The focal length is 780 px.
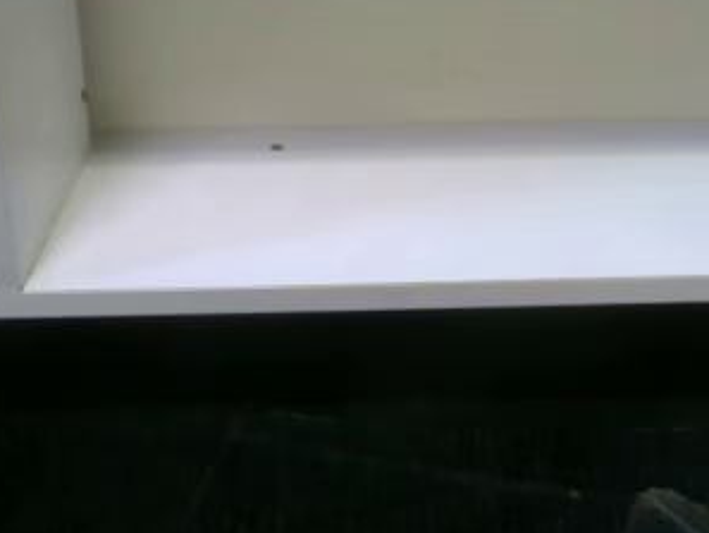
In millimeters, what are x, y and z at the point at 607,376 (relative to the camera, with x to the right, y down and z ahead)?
(130, 57, 430)

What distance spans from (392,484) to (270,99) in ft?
0.779

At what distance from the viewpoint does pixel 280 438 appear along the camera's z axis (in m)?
0.374

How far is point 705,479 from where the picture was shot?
1.200 ft

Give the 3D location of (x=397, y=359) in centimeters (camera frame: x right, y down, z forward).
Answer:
(2.2, 5.1, 43.5)

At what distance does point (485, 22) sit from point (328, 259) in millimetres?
205

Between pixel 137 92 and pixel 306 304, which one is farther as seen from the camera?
pixel 137 92

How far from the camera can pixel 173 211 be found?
0.375 meters

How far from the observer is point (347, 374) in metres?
0.421

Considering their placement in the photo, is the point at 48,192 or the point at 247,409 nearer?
the point at 48,192

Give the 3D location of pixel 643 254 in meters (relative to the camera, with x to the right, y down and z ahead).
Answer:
(0.121, -0.005, 0.351)

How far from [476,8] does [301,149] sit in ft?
0.421

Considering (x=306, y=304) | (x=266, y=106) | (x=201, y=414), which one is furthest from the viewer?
(x=266, y=106)

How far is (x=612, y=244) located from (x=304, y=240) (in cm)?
13.5

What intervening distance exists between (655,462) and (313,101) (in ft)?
0.869

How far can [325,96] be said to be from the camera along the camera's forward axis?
472 millimetres

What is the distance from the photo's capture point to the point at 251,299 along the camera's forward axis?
31.7 cm

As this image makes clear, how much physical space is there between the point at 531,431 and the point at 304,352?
0.126m

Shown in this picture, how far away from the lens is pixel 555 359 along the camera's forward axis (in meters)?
0.442

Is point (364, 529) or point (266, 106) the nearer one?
point (364, 529)

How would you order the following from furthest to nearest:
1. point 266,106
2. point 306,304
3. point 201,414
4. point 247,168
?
point 266,106 → point 247,168 → point 201,414 → point 306,304

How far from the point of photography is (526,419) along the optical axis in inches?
15.56

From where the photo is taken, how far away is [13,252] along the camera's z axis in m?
0.292
